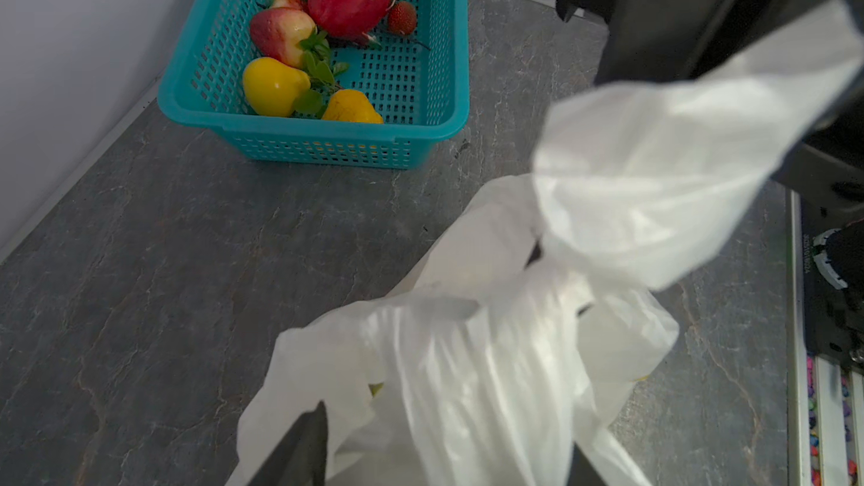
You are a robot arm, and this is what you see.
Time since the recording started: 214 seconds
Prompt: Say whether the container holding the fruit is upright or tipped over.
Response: Upright

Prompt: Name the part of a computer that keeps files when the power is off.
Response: The storage drive

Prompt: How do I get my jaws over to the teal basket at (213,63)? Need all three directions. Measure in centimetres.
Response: Left 19.5 centimeters / up 3.2 centimeters / forward 34.8 centimeters.

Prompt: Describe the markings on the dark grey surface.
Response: Marble-like veins

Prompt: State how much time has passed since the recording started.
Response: 214 seconds

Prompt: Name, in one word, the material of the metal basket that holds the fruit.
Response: Plastic

